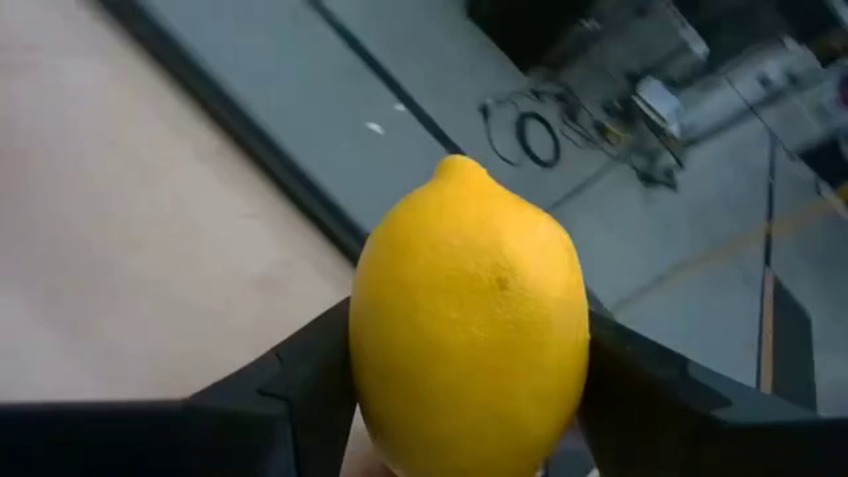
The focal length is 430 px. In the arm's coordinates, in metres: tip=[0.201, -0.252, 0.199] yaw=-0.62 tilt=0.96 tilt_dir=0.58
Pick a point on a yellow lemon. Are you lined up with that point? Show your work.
Yellow lemon: pixel (472, 318)
Spot straight below the gripper: (470, 313)
Offset right in the picture ≈ -0.020 m
Offset up in the picture ≈ -0.013 m
Picture right, in the arm's axes = (cos(yaw), sin(yaw)) = (cos(-0.62), sin(-0.62)) = (0.814, -0.581)
Picture up, in the arm's axes = (-sin(yaw), cos(yaw)) = (0.581, 0.814)
Move = offset right × picture right + offset up × picture up = -0.020 × (0.814, -0.581) + (-0.013) × (0.581, 0.814) = (-0.024, 0.001) m
Target = tip + move = (0.201, -0.252) + (-0.024, 0.001) = (0.177, -0.251) m
Length of the move = √((-0.024)² + 0.001²) = 0.024 m
Lined up (within 0.02 m)? 0.024 ≥ 0.02, so no
